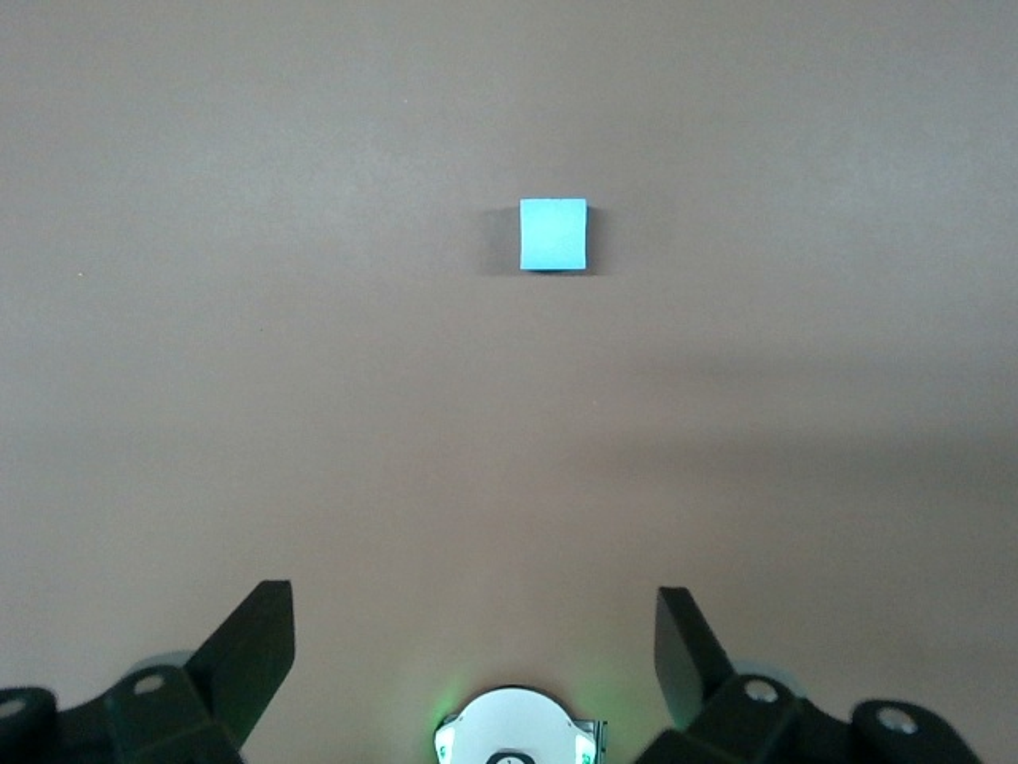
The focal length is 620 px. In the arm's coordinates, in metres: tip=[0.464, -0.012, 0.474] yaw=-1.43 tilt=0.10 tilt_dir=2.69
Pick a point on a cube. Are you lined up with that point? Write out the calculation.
Cube: at (552, 234)
Going straight down, the gripper lands at: (529, 370)
Gap right in the picture ≈ 0.024 m
Gap up in the picture ≈ 0.131 m
Picture right, in the arm's axes = (cos(yaw), sin(yaw)) = (cos(-1.43), sin(-1.43)) = (0.140, -0.990)
Picture up, in the arm's axes = (-sin(yaw), cos(yaw)) = (0.990, 0.140)
Move = gap right · picture right + gap up · picture up = 0.024 · (0.140, -0.990) + 0.131 · (0.990, 0.140) = (0.133, -0.005) m
New position = tip + move = (0.464, -0.012) + (0.133, -0.005) = (0.597, -0.017) m
Distance to move = √(0.133² + (-0.005)²) = 0.133 m
Lined up (within 0.02 m)? 0.133 ≥ 0.02, so no
